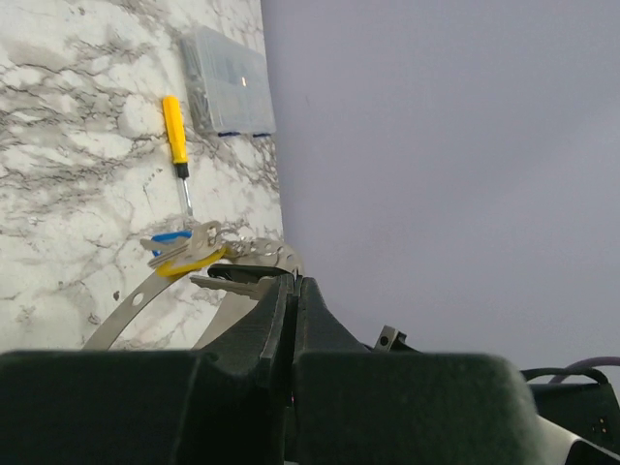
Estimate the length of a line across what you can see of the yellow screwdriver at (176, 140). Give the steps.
Actual size ≈ 14.8 cm
Edge pixels: (169, 95), (189, 216)
Apparent size = sqrt((189 - 169)^2 + (216 - 95)^2) = 123 px
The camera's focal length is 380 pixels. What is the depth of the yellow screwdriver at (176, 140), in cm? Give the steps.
Depth = focal length * actual size / apparent size = 380 * 14.8 / 123 = 45.7 cm
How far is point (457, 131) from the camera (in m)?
0.718
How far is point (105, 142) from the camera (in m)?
0.374
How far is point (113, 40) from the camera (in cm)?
39.5
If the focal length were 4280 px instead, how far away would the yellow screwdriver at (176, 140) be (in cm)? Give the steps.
Depth = focal length * actual size / apparent size = 4280 * 14.8 / 123 = 515.0 cm
